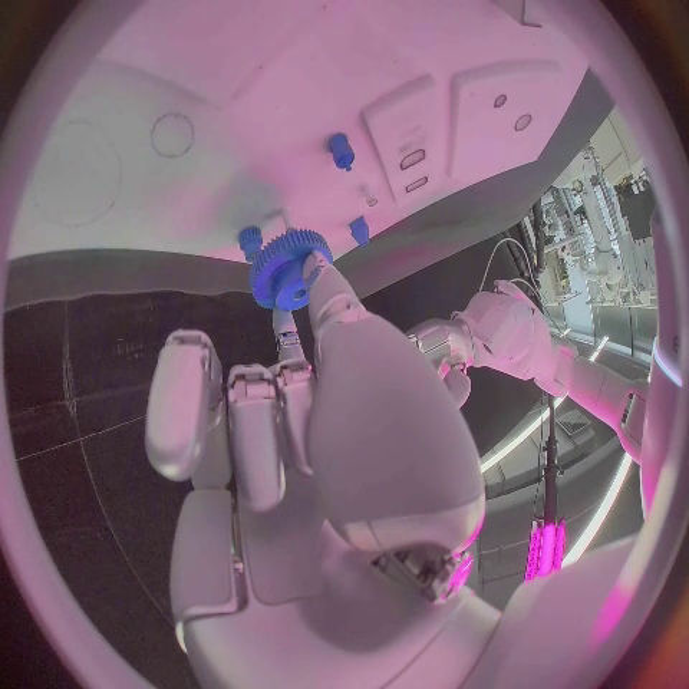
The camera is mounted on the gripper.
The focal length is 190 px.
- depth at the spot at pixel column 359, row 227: 8.2 inches.
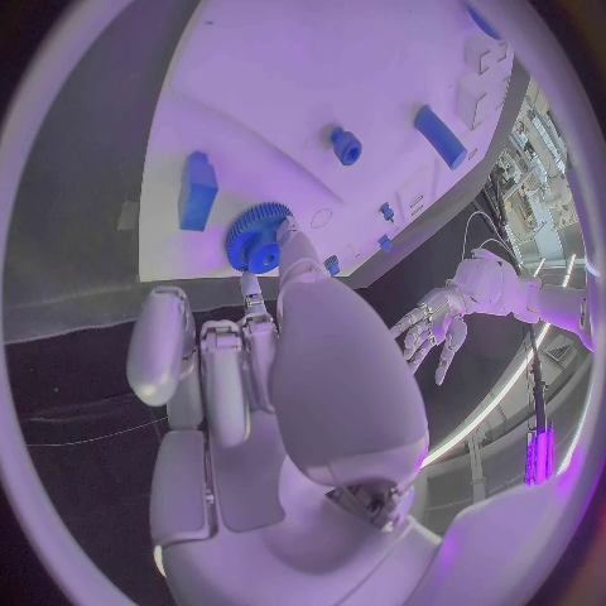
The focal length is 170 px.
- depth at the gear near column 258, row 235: 4.9 inches.
